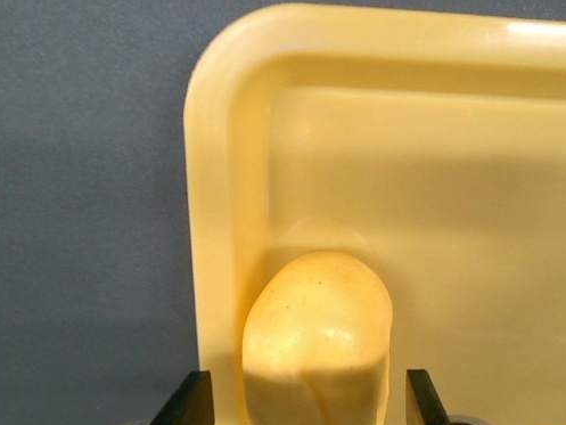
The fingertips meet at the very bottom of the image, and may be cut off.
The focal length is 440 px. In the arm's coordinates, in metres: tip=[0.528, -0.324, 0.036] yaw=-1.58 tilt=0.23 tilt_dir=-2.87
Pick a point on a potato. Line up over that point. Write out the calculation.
Potato: at (317, 338)
Spot straight below the gripper: (309, 407)
Gap right in the picture ≈ 0.004 m
Gap up in the picture ≈ 0.034 m
Picture right, in the arm's axes = (cos(yaw), sin(yaw)) = (cos(-1.58), sin(-1.58)) = (-0.009, -1.000)
Picture up, in the arm's axes = (-sin(yaw), cos(yaw)) = (1.000, -0.009)
Move = gap right × picture right + gap up × picture up = 0.004 × (-0.009, -1.000) + 0.034 × (1.000, -0.009) = (0.034, -0.004) m
Goal = tip + move = (0.528, -0.324) + (0.034, -0.004) = (0.562, -0.328) m
Length of the move = √(0.034² + (-0.004)²) = 0.034 m
Lined up before the move (within 0.02 m)? 0.034 ≥ 0.02, so no
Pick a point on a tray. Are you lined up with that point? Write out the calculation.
Tray: at (481, 247)
Spot straight below the gripper: (309, 407)
Gap right in the picture ≈ 0.075 m
Gap up in the picture ≈ 0.048 m
Picture right, in the arm's axes = (cos(yaw), sin(yaw)) = (cos(-1.58), sin(-1.58)) = (-0.009, -1.000)
Picture up, in the arm's axes = (-sin(yaw), cos(yaw)) = (1.000, -0.009)
Move = gap right × picture right + gap up × picture up = 0.075 × (-0.009, -1.000) + 0.048 × (1.000, -0.009) = (0.047, -0.075) m
Goal = tip + move = (0.528, -0.324) + (0.047, -0.075) = (0.575, -0.399) m
Length of the move = √(0.047² + (-0.075)²) = 0.089 m
Lined up (within 0.02 m)? 0.089 ≥ 0.02, so no
